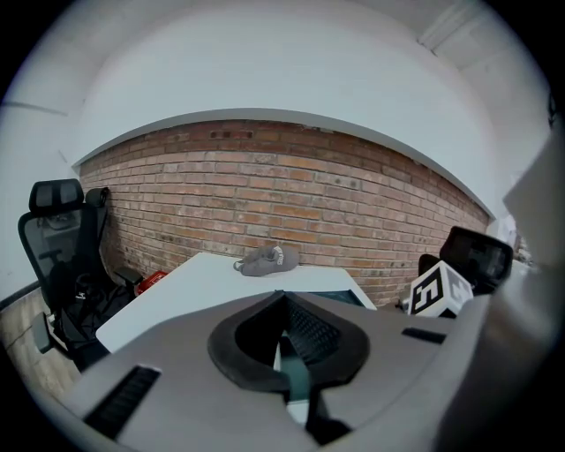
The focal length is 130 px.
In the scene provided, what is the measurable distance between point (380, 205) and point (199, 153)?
0.997 meters

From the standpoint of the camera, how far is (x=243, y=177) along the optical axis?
59.9cm

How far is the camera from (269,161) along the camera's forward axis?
584mm

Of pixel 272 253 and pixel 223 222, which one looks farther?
pixel 223 222

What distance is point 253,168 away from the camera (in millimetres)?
591

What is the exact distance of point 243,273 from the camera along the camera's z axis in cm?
52.1

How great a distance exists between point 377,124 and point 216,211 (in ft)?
2.786

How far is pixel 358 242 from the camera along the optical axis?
655mm

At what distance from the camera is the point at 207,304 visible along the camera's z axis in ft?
1.118

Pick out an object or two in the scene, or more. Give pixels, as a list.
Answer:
- black mesh-backed office chair [52, 229]

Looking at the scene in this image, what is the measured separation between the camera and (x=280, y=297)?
0.099m

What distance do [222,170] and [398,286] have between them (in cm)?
132.4

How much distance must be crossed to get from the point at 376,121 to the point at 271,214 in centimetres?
63.9

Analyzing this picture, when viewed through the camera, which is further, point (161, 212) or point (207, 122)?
point (161, 212)

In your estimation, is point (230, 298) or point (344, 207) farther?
point (344, 207)

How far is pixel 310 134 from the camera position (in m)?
0.555

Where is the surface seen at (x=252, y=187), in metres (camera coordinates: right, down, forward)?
(-0.140, -0.182, 0.609)

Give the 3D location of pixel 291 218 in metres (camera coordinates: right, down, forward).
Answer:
(0.045, -0.036, 0.635)
